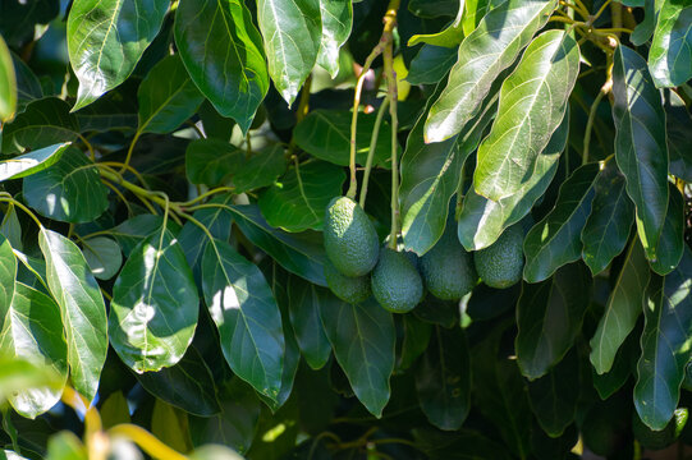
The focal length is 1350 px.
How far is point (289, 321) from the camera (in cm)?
181.0
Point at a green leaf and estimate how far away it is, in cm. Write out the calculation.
Pixel: (641, 143)
Endpoints: (626, 46), (656, 256)
Size in pixels = sqrt((656 - 626)^2 + (256 - 46)^2) = 212 px
Physical size ≈ 24.2 cm
Distance from the camera = focal length * physical size / size in pixels = 1350 * 24.2 / 212 = 154.1 cm
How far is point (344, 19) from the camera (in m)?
1.552
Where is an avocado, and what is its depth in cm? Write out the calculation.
Pixel: (349, 238)
Endpoints: (338, 197), (361, 275)
Size in pixels = sqrt((361 - 338)^2 + (275 - 197)^2) = 81 px
Physical size ≈ 9.2 cm
Distance from the camera = focal length * physical size / size in pixels = 1350 * 9.2 / 81 = 153.3 cm
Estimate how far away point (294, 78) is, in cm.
150.0
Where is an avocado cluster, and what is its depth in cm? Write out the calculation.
Pixel: (406, 268)
Endpoints: (326, 253), (521, 274)
Size in pixels = sqrt((521 - 326)^2 + (274 - 253)^2) = 196 px
Physical size ≈ 22.6 cm
Distance from the camera = focal length * physical size / size in pixels = 1350 * 22.6 / 196 = 155.7 cm
